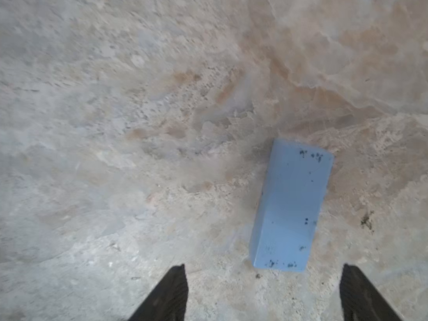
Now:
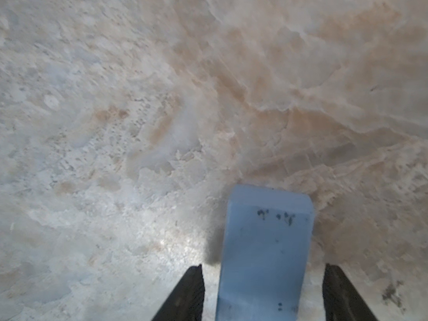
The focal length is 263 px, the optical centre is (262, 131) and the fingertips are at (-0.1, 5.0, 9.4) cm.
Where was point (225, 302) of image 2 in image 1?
[267, 220]
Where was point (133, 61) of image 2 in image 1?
[211, 38]
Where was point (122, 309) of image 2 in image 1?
[170, 240]
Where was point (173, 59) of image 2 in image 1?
[241, 41]
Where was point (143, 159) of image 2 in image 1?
[208, 114]
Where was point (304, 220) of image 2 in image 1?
[328, 159]
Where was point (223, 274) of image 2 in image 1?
[265, 202]
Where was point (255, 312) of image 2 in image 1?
[289, 226]
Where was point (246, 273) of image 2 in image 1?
[284, 198]
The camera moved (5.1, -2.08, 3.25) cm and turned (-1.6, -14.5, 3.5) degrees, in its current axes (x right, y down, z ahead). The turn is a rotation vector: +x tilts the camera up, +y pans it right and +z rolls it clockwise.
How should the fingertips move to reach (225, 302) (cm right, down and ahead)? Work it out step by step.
In image 1: (267, 220)
Lens distortion: small
With the camera's turn undone = (267, 220) rotated by (1.6, 14.5, -3.5) degrees = (340, 213)
Shift in x = 340 − 225 = 115 px
Pixels from centre = 340 − 262 = 78 px
Depth = (focal length × move right − pixels from centre × move ahead) / shift = (263 × 5.1 − 78 × 3.25) / 115 = (1341.3 − 253.5) / 115 = 1087.8 / 115 = 9.5 cm
Right of the camera ≈ -1.3 cm
Down from the camera ≈ 5.7 cm
From the fingertips = (right, down, depth) − fingertips = (-1.3, 5.7, 9.5) − (-0.1, 5.0, 9.4) = (-1.2, 0.7, 0.1) cm
Would the fingertips close on that exact spot? yes
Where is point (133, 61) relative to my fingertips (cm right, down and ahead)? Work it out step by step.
In image 1: (211, 38)
Lens distortion: small
With the camera's turn undone = (211, 38) rotated by (1.6, 14.5, -3.5) degrees = (272, 33)
Shift in x = 272 − 133 = 139 px
Pixels from centre = 272 − 262 = 10 px
Depth = (focal length × move right − pixels from centre × move ahead) / shift = (263 × 5.1 − 10 × 3.25) / 139 = (1341.3 − 32.5) / 139 = 1308.8 / 139 = 9.4 cm
Right of the camera = (x − centre x) × depth / focal length = (133 − 262) × 9.4 / 263 = -4.6 cm
Down from the camera = (y − centre y) × depth / focal length = (61 − 131) × 9.4 / 263 = -2.5 cm
From the fingertips = (right, down, depth) − fingertips = (-4.6, -2.5, 9.4) − (-0.1, 5.0, 9.4) = (-4.5, -7.5, 0.0) cm
Would the fingertips close on that exact spot? no
